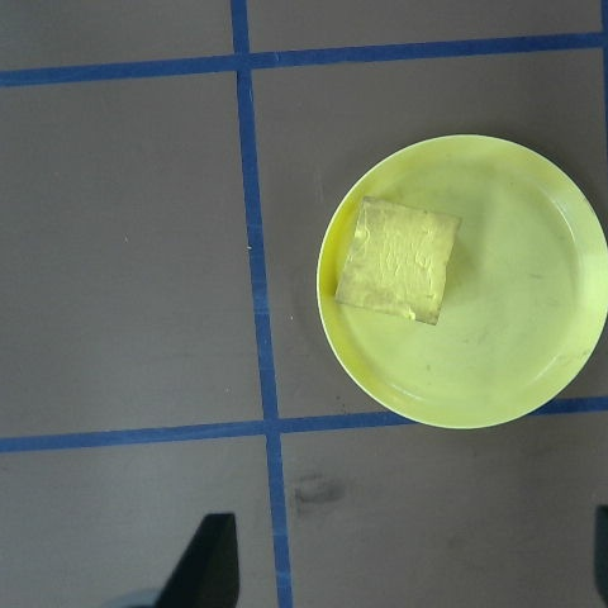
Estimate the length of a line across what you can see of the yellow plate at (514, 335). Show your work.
Physical size ≈ 18.4 cm
Edge pixels: (463, 136), (463, 427)
Size in the image = 427 - 136 = 291 px
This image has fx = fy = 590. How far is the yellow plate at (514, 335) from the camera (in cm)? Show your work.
Depth = focal length * physical size / size in the image = 590 * 18.4 / 291 = 37.3 cm
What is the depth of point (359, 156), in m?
0.376
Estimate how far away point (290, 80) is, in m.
0.371
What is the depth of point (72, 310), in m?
0.381
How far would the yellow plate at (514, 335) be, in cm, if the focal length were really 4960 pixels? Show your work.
Depth = focal length * physical size / size in the image = 4960 * 18.4 / 291 = 313.6 cm
